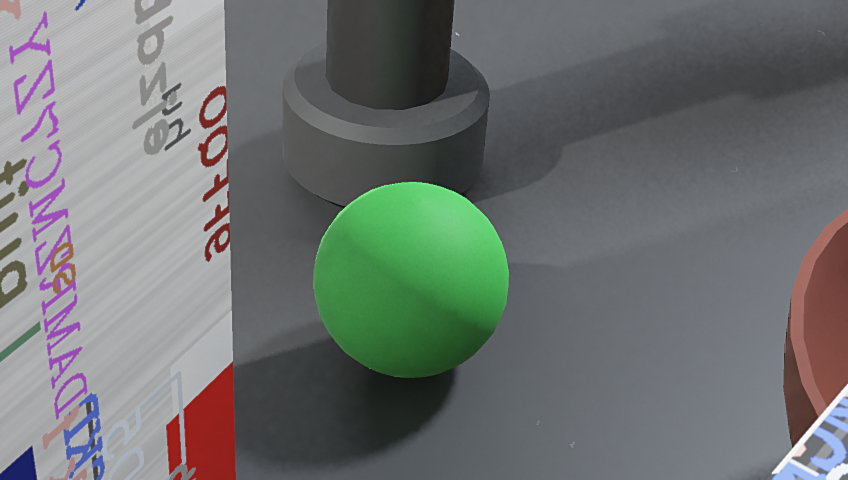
If you stretched a string from pixel (4,159) straight to the ball at (411,279), how long would it be? Give it in cm.

15.5 cm.

Let me check the distance from pixel (156,231) to pixel (812,435). Give it in cm.

16.0 cm.

ok so the ball at (411,279) and pixel (101,421), which one is further away from the camera in this shot

The ball at (411,279).

camera to pixel (354,189) distance pls
Give it in cm.

48.4 cm.

